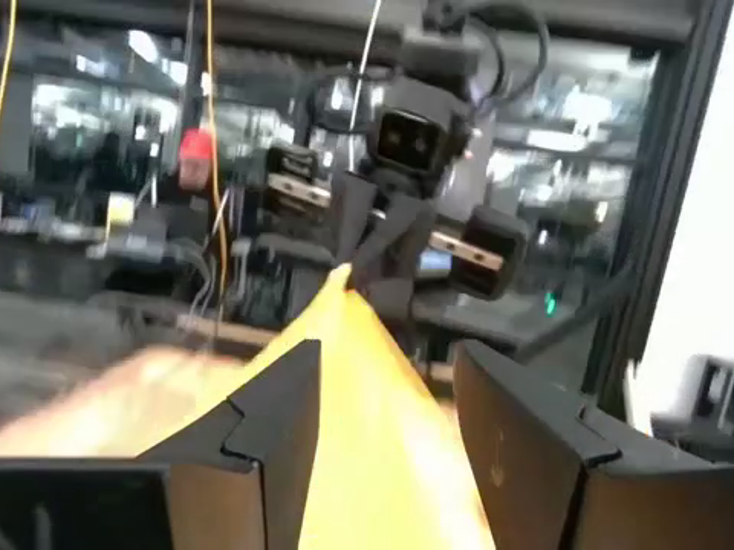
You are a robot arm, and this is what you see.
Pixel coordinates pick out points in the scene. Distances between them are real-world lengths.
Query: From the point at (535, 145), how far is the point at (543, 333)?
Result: 266.0 centimetres.
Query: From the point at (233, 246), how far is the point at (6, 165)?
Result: 167.3 centimetres.
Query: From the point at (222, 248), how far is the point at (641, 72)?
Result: 266.4 centimetres.
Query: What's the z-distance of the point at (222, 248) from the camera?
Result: 264.4 centimetres.
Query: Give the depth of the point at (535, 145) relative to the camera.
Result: 316.3 centimetres.
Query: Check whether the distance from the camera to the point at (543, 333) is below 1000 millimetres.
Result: Yes.
